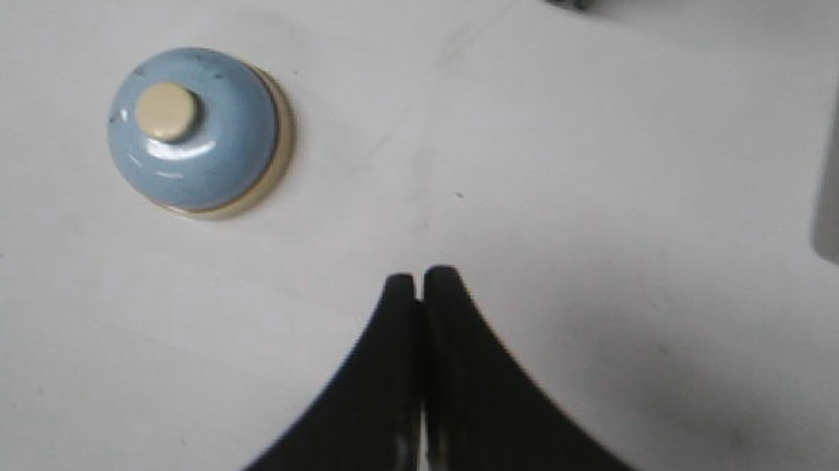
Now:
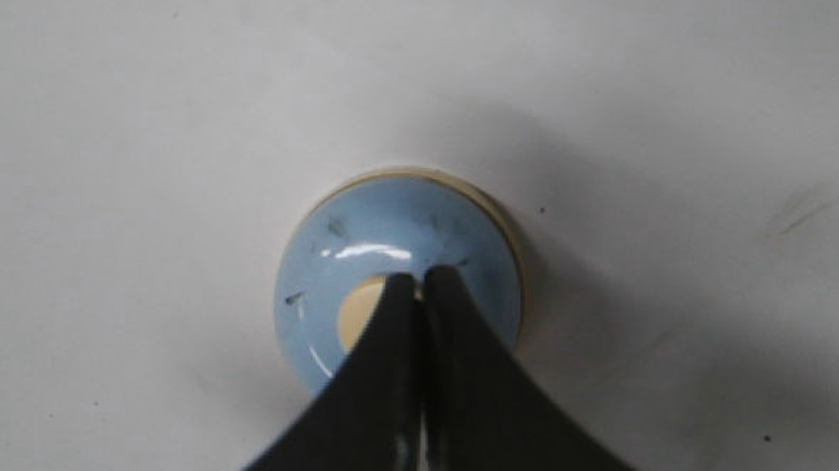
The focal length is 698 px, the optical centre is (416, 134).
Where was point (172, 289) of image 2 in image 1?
[48, 166]
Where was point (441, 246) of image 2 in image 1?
[202, 68]
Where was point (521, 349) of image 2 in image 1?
[292, 165]
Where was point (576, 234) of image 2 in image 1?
[319, 84]
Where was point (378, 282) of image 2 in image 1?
[160, 88]
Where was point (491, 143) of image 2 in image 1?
[257, 35]
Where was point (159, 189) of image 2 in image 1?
[35, 101]
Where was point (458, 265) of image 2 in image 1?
[214, 77]
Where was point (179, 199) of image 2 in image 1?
[49, 106]
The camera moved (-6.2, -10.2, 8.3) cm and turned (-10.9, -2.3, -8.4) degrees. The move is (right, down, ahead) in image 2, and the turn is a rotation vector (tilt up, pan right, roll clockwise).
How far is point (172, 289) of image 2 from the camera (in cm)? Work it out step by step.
Match in image 1: (48, 166)
Lens distortion: small
Without the rotation = (48, 166) rotated by (10.9, 2.3, 8.4) degrees = (86, -19)
Disparity in y = -19 − 289 = -308 px
Pixels from centre = -19 − 134 = -153 px
Depth = (focal length × move down − pixels from centre × move ahead) ÷ disparity = (698 × (-10.2) − (-153) × 8.3) ÷ (-308) = (-7119.6 − (-1269.9)) ÷ (-308) = -5849.7 ÷ (-308) = 19.0 cm
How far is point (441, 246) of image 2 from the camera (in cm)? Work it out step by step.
Match in image 1: (202, 68)
Lens distortion: small
Without the rotation = (202, 68) rotated by (10.9, 2.3, 8.4) degrees = (246, -98)
Disparity in y = -98 − 246 = -344 px
Pixels from centre = -98 − 134 = -232 px
Depth = (focal length × move down − pixels from centre × move ahead) ÷ disparity = (698 × (-10.2) − (-232) × 8.3) ÷ (-344) = (-7119.6 − (-1925.6)) ÷ (-344) = -5194 ÷ (-344) = 15.1 cm
